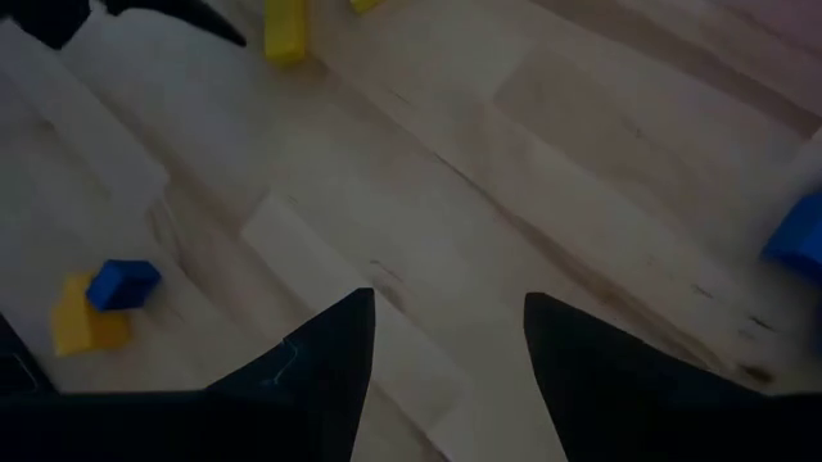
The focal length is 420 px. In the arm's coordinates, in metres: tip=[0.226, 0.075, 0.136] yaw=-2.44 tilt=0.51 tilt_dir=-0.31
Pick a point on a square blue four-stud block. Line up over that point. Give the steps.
Square blue four-stud block: pixel (126, 277)
Going straight down, the gripper lands at: (504, 280)
Gap right in the picture ~ -0.257 m
Gap up in the picture ~ 0.000 m
Picture right, in the arm's axes = (cos(yaw), sin(yaw)) = (cos(-2.44), sin(-2.44)) = (-0.764, -0.645)
Picture up, in the arm's axes = (-sin(yaw), cos(yaw)) = (0.645, -0.764)
Move = gap right * picture right + gap up * picture up = -0.257 * (-0.764, -0.645) + 0.000 * (0.645, -0.764) = (0.196, 0.166) m
Goal = tip + move = (0.226, 0.075) + (0.196, 0.166) = (0.422, 0.241) m
Length of the move = sqrt(0.196**2 + 0.166**2) = 0.257 m
Lined up before the move (within 0.02 m)? 0.257 >= 0.02, so no
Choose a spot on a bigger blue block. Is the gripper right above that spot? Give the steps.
Bigger blue block: pixel (794, 244)
Going straight down, the gripper lands at: (504, 280)
Gap right in the picture ~ 0.138 m
Gap up in the picture ~ 0.019 m
Picture right, in the arm's axes = (cos(yaw), sin(yaw)) = (cos(-2.44), sin(-2.44)) = (-0.764, -0.645)
Picture up, in the arm's axes = (-sin(yaw), cos(yaw)) = (0.645, -0.764)
Move = gap right * picture right + gap up * picture up = 0.138 * (-0.764, -0.645) + 0.019 * (0.645, -0.764) = (-0.093, -0.104) m
Goal = tip + move = (0.226, 0.075) + (-0.093, -0.104) = (0.133, -0.029) m
Length of the move = sqrt((-0.093)**2 + (-0.104)**2) = 0.140 m
Lined up (within 0.02 m)? 0.140 >= 0.02, so no
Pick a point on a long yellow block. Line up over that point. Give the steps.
Long yellow block: pixel (86, 329)
Going straight down, the gripper lands at: (504, 280)
Gap right in the picture ~ -0.286 m
Gap up in the picture ~ -0.037 m
Picture right, in the arm's axes = (cos(yaw), sin(yaw)) = (cos(-2.44), sin(-2.44)) = (-0.764, -0.645)
Picture up, in the arm's axes = (-sin(yaw), cos(yaw)) = (0.645, -0.764)
Move = gap right * picture right + gap up * picture up = -0.286 * (-0.764, -0.645) + (-0.037) * (0.645, -0.764) = (0.195, 0.213) m
Goal = tip + move = (0.226, 0.075) + (0.195, 0.213) = (0.421, 0.288) m
Length of the move = sqrt(0.195**2 + 0.213**2) = 0.289 m
Lined up before the move (within 0.02 m)? 0.289 >= 0.02, so no
